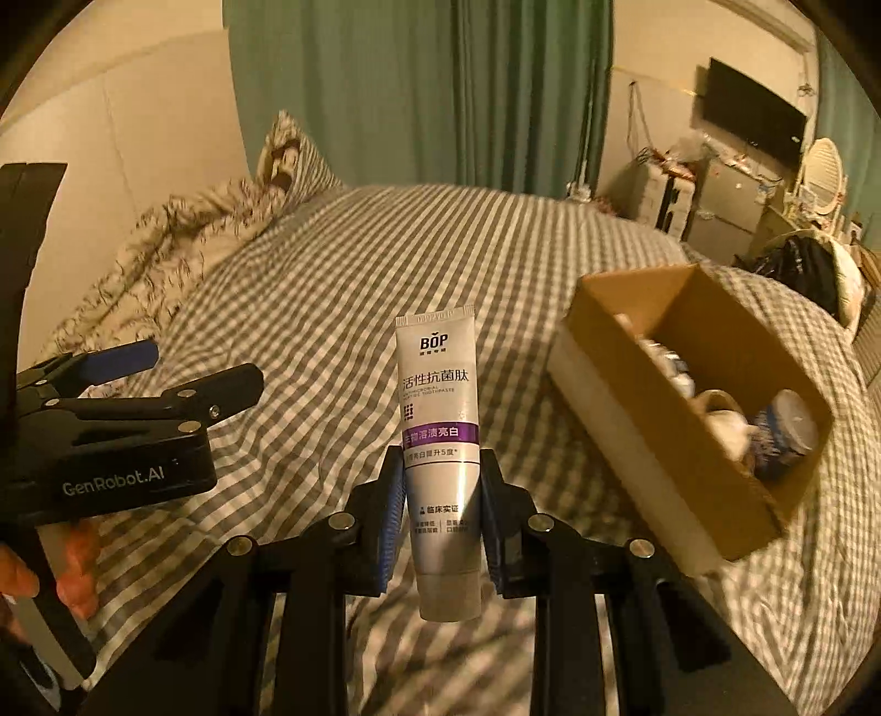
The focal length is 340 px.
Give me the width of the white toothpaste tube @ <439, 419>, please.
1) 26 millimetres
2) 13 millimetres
1
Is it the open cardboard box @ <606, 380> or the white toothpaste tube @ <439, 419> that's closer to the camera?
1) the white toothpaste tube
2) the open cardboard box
1
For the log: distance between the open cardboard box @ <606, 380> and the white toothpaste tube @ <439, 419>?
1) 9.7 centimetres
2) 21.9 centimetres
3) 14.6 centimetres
3
